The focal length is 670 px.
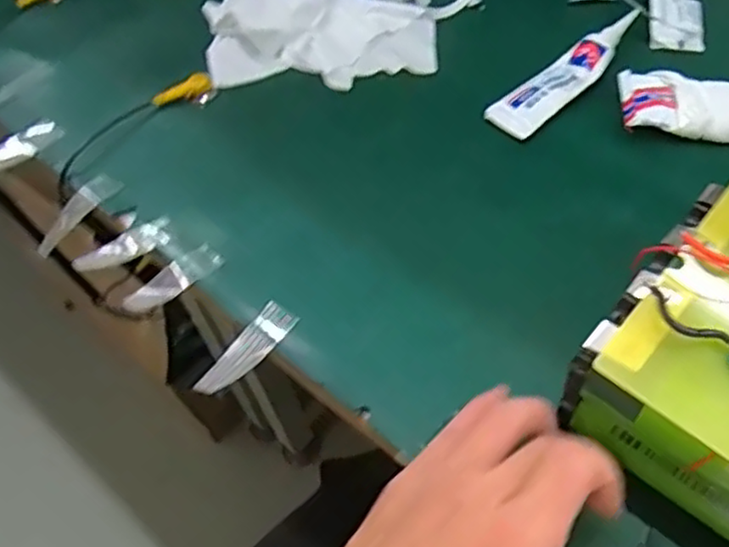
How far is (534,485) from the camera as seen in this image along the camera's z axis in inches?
9.65

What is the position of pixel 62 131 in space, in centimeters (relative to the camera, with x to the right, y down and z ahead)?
(-20.2, -9.7, 48.5)

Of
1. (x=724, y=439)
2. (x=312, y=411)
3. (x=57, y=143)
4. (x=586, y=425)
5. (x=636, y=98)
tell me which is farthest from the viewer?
(x=312, y=411)

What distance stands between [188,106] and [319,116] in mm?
92

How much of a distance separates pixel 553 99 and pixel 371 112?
130 mm

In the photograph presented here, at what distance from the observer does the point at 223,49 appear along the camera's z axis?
1.697 ft

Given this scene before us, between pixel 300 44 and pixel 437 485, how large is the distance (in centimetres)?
37.0

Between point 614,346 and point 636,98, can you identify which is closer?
point 614,346

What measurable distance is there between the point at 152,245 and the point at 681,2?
43.7cm

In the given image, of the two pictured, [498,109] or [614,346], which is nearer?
[614,346]

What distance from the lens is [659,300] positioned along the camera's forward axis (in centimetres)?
26.7

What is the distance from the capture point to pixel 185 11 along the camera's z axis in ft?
1.809

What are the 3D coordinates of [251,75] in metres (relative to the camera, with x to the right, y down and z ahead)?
(-0.081, -0.146, 0.507)

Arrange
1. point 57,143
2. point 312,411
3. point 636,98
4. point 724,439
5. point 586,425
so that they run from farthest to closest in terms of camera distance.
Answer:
point 312,411 → point 57,143 → point 636,98 → point 586,425 → point 724,439

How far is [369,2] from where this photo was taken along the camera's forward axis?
537 mm

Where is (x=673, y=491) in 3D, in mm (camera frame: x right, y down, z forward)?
(133, 94, 275)

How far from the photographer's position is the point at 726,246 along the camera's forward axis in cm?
28.4

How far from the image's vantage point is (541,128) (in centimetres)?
44.4

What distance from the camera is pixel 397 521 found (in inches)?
10.36

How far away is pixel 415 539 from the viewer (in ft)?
0.819

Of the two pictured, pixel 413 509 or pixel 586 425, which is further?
pixel 586 425

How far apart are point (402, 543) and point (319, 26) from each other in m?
0.403

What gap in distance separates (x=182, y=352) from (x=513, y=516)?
0.779 meters
